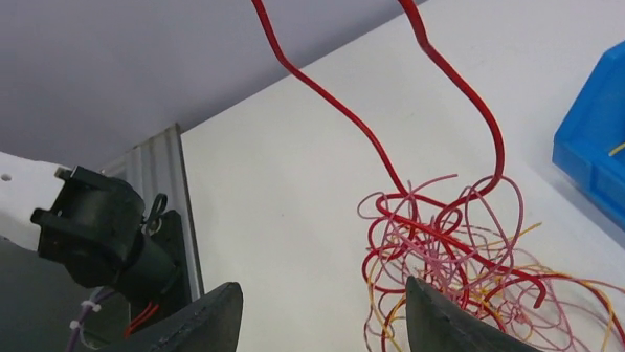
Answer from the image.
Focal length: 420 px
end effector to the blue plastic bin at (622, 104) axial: 0.197 m
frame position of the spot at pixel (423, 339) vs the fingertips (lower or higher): Lower
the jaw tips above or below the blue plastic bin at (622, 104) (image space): Below
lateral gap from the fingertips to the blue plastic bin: Right 0.226 m
